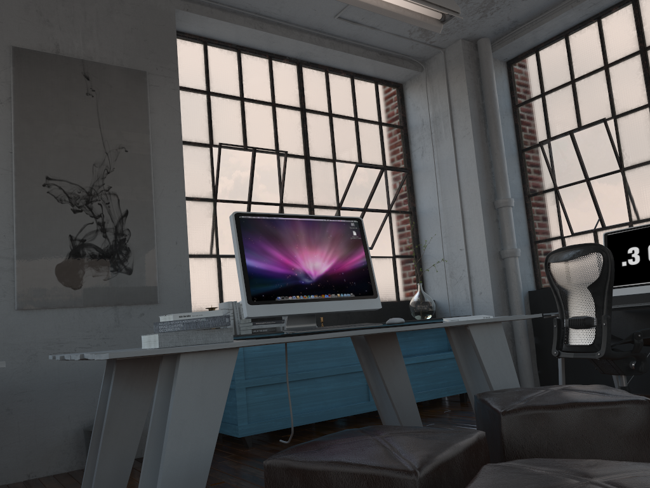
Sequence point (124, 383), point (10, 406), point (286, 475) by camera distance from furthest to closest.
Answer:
point (10, 406)
point (124, 383)
point (286, 475)

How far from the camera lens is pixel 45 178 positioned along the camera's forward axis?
350 centimetres

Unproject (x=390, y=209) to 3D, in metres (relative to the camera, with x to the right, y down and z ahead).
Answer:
(0.64, -0.49, 5.52)

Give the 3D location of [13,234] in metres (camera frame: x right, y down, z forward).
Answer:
(-1.87, -0.15, 3.37)

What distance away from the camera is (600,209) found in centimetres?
491

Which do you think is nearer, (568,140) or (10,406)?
(10,406)

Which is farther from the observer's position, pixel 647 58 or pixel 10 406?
pixel 647 58

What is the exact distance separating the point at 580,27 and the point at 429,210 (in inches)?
81.1

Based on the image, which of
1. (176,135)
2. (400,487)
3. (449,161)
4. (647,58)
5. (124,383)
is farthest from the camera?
(449,161)

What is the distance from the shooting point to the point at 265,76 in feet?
16.2

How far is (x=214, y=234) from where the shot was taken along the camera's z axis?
4.46 metres

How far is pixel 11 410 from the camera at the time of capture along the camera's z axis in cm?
323

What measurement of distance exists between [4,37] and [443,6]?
8.96ft

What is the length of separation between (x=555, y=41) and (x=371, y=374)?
3701mm

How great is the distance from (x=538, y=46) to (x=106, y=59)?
3.82m

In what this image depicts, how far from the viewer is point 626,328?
4463 mm

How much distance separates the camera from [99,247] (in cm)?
362

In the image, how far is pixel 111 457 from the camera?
235cm

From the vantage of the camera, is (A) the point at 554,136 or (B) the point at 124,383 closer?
(B) the point at 124,383

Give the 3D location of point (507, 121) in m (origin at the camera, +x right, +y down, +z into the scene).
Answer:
(1.76, -1.34, 5.43)

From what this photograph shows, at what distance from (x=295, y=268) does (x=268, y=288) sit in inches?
6.9

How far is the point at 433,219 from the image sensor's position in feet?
18.1

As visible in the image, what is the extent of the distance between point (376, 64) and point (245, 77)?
1321 millimetres
